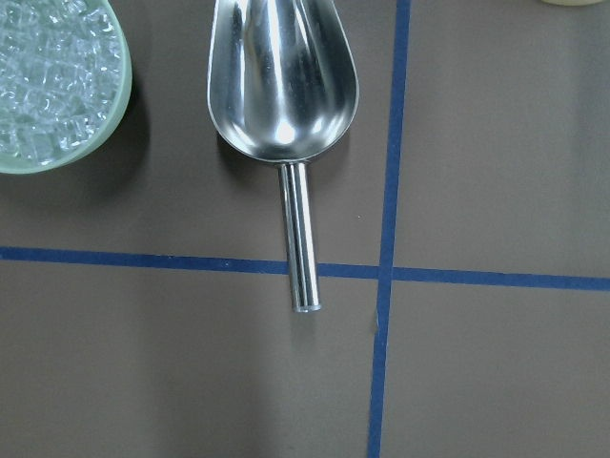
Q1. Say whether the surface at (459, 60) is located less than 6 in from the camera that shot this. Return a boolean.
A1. False

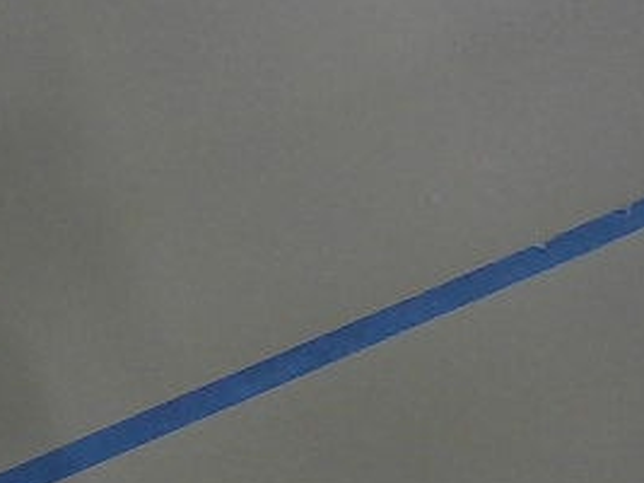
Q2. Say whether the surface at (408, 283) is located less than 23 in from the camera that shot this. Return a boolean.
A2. True

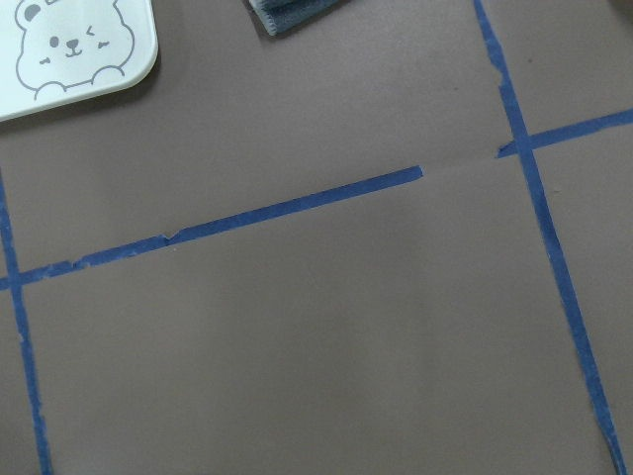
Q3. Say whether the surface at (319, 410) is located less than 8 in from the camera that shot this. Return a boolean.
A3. False

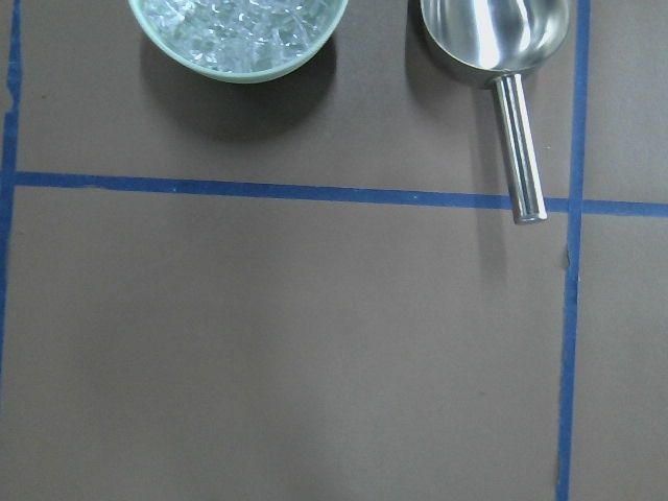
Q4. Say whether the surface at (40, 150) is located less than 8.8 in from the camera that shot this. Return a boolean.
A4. False

